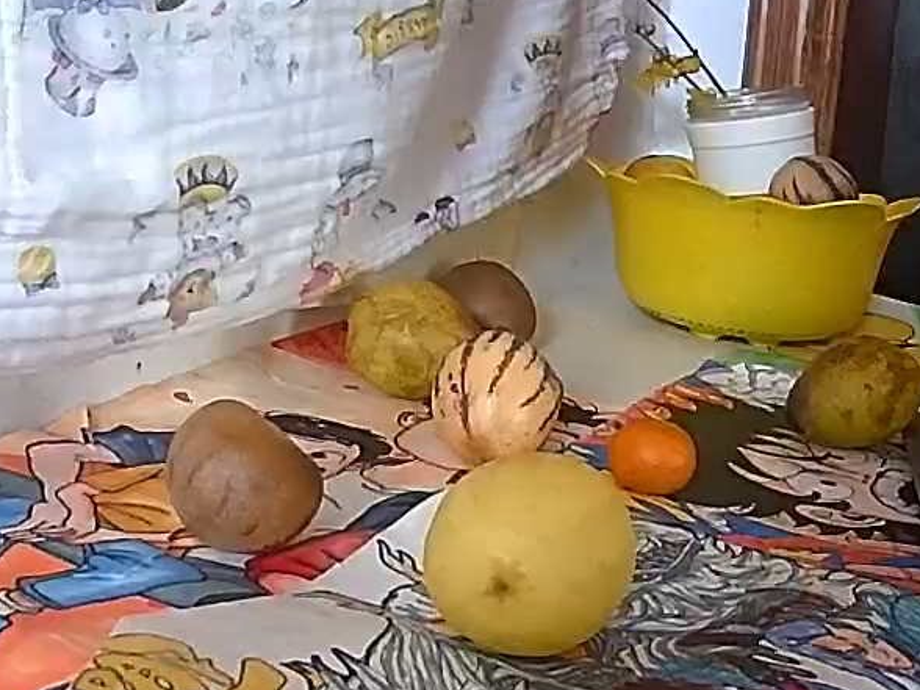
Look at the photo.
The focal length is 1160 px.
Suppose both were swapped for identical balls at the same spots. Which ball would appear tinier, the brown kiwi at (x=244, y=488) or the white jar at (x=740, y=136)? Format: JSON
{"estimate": "the white jar"}
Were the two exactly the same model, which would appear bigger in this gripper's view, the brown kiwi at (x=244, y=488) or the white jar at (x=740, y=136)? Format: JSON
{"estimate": "the brown kiwi"}
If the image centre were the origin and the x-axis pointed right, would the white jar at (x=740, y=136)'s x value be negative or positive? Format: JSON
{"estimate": "positive"}
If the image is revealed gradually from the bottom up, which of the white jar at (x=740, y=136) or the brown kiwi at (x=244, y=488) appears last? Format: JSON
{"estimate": "the white jar"}
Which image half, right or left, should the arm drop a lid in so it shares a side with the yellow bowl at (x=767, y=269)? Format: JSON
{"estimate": "right"}
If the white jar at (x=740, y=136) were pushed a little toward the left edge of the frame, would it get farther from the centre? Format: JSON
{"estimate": "no"}
